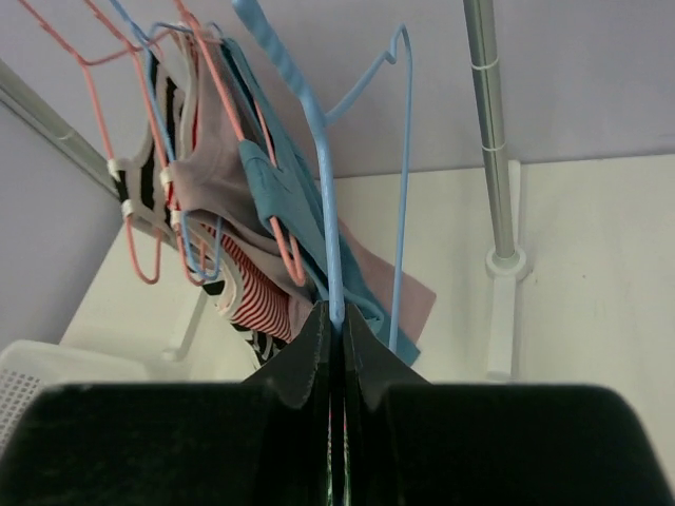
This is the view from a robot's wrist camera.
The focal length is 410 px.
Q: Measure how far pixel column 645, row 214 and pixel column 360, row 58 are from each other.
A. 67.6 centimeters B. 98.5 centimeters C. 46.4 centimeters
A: C
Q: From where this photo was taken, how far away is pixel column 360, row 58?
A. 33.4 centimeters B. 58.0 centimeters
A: B
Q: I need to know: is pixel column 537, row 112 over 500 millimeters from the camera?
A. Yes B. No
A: A
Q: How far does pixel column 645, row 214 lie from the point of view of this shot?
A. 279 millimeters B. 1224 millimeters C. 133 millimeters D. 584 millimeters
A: D
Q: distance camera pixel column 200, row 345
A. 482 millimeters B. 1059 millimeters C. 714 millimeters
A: C
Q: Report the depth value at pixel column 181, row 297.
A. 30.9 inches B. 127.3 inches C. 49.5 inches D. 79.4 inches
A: A
